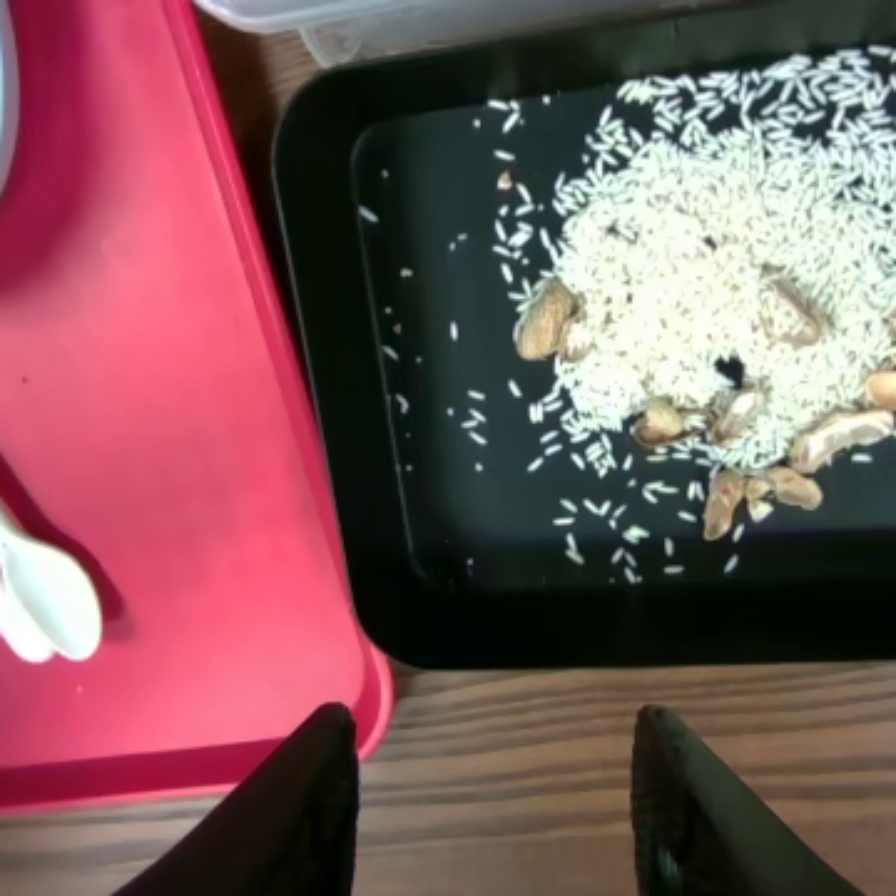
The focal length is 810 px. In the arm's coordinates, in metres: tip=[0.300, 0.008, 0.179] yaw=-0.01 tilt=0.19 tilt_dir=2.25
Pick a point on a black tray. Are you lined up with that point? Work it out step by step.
Black tray: pixel (852, 583)
Where the gripper would land: (562, 397)
Error right in the image ≈ 0.100 m
Error up in the image ≈ -0.062 m
Image right, in the arm's axes = (cos(yaw), sin(yaw)) = (cos(-0.01), sin(-0.01)) = (1.000, -0.010)
Image up, in the arm's axes = (-sin(yaw), cos(yaw)) = (0.010, 1.000)
Move = error right × image right + error up × image up = 0.100 × (1.000, -0.010) + (-0.062) × (0.010, 1.000) = (0.099, -0.063) m
Target = tip + move = (0.300, 0.008) + (0.099, -0.063) = (0.399, -0.055) m
Length of the move = √(0.099² + (-0.063)²) = 0.117 m
Lined up (within 0.02 m)? 0.117 ≥ 0.02, so no
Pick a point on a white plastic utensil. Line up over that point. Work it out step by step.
White plastic utensil: pixel (43, 576)
Where the gripper would land: (562, 397)
Error right in the image ≈ -0.201 m
Error up in the image ≈ -0.078 m
Image right, in the arm's axes = (cos(yaw), sin(yaw)) = (cos(-0.01), sin(-0.01)) = (1.000, -0.010)
Image up, in the arm's axes = (-sin(yaw), cos(yaw)) = (0.010, 1.000)
Move = error right × image right + error up × image up = -0.201 × (1.000, -0.010) + (-0.078) × (0.010, 1.000) = (-0.202, -0.076) m
Target = tip + move = (0.300, 0.008) + (-0.202, -0.076) = (0.098, -0.068) m
Length of the move = √((-0.202)² + (-0.076)²) = 0.216 m
Already lined up (within 0.02 m)? 0.216 ≥ 0.02, so no
